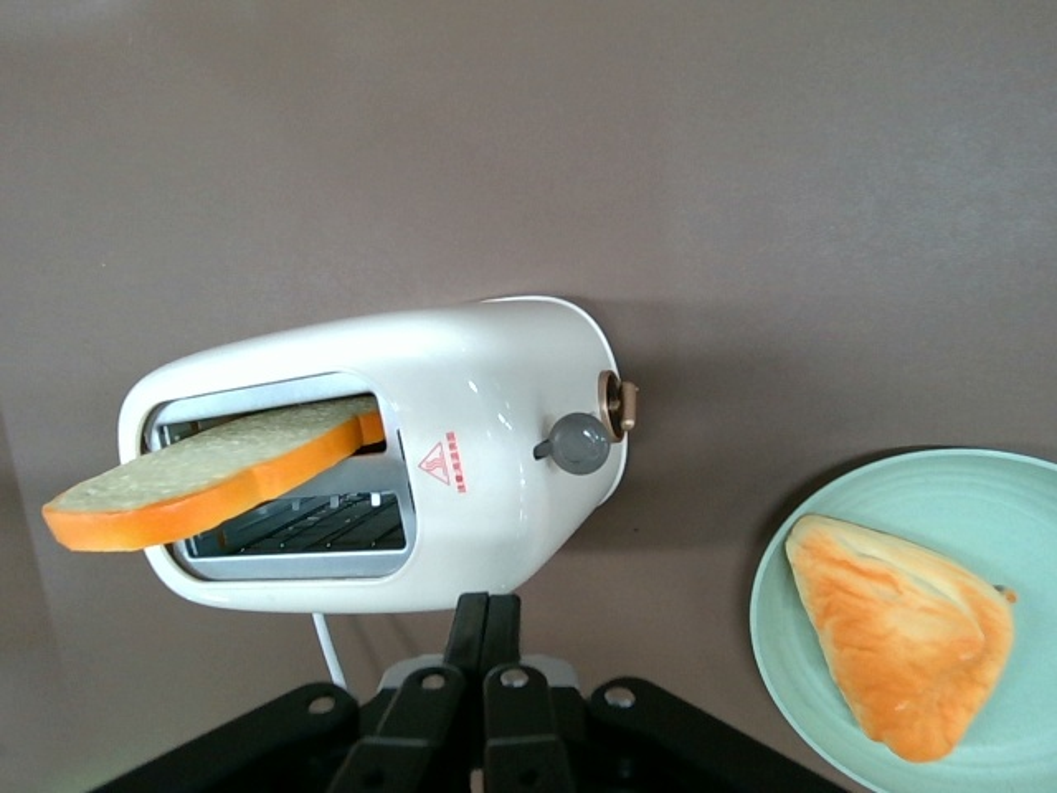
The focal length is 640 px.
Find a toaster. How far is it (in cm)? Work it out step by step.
Pixel: (504, 400)
Edge pixels: (363, 318), (401, 610)
Size in the image = sqrt((401 - 363)^2 + (610 - 318)^2) = 294 px
True size: about 12.4 cm
Distance from the camera = focal length * true size / size in the image = 640 * 12.4 / 294 = 27.0 cm
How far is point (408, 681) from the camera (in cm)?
10.7
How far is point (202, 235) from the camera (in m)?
0.481
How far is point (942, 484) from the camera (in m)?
0.321
